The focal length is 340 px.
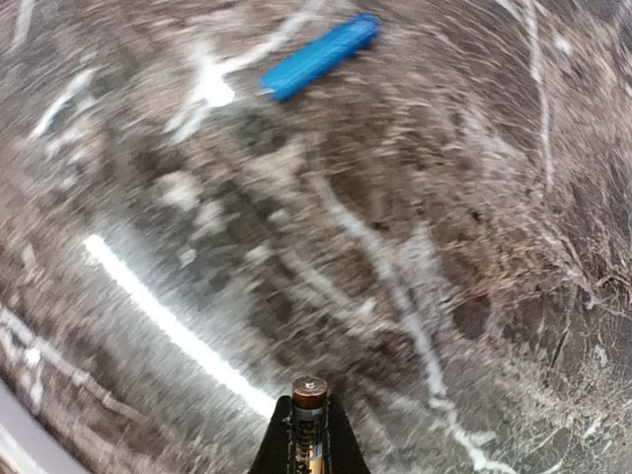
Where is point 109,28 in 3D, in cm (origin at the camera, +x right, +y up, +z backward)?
(-8.0, 8.4, -10.2)

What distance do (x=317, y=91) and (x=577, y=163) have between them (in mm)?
103

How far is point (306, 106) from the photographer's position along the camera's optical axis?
0.103 metres

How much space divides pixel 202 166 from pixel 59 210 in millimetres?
67

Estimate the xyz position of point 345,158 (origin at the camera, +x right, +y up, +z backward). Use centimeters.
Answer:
(1.2, 2.5, -10.5)

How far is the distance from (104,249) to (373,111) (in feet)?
0.355

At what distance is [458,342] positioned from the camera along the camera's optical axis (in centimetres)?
11.0

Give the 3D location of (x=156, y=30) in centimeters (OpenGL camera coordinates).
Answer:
(-5.6, 7.8, -10.2)

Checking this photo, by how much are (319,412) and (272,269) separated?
1.87 inches

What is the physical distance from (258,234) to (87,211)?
69 millimetres

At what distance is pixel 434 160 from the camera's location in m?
0.103

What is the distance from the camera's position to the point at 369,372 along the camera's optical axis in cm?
11.2

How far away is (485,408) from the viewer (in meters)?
0.112

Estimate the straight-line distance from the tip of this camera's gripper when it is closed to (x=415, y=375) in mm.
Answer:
43

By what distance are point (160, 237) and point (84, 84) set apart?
0.072 meters

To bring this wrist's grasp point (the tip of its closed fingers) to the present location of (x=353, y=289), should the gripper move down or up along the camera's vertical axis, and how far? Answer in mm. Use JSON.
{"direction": "up", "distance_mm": 35}

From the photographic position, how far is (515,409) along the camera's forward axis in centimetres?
11.2

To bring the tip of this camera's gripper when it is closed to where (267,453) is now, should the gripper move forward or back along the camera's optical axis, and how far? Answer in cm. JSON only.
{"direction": "back", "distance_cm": 3.0}

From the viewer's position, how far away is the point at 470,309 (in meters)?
0.108

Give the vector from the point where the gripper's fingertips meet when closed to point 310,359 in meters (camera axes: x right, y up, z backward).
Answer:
(0.001, 0.010, -0.019)

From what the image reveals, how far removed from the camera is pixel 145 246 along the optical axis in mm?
111

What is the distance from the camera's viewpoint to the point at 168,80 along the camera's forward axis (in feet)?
0.341
